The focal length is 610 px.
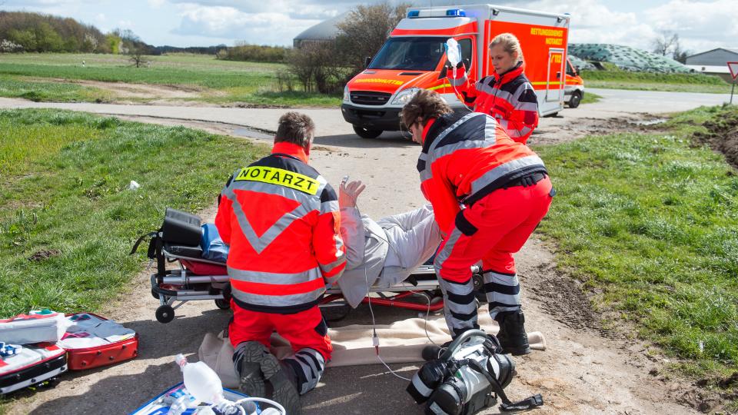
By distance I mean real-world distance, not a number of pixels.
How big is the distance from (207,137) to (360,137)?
3.49m

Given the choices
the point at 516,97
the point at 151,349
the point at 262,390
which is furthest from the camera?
the point at 516,97

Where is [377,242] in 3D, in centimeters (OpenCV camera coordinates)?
(7, 27, 469)

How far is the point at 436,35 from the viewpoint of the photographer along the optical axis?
13578 mm

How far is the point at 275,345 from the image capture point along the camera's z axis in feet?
14.6

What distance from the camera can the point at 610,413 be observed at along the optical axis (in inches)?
150

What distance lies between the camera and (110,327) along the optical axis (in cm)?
439

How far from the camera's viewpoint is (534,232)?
746 cm

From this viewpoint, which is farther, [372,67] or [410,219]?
[372,67]

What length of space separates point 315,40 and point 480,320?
24.4 meters

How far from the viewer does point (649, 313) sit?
16.9 ft

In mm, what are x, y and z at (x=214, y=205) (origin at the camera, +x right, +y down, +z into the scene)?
(-2075, -26, 8266)

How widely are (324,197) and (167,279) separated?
1.51 m

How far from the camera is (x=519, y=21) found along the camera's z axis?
14.7 m

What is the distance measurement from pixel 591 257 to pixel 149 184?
6.29 metres

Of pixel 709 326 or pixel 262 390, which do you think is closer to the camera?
pixel 262 390

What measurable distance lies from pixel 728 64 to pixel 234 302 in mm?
22092

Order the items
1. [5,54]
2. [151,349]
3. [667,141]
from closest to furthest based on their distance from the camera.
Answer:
[151,349], [667,141], [5,54]

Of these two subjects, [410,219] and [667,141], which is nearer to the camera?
[410,219]

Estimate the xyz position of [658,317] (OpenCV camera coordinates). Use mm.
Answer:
(2370, 903, 5027)

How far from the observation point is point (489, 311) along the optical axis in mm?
4480

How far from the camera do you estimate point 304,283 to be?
3.88m

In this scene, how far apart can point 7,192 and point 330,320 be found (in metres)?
6.75
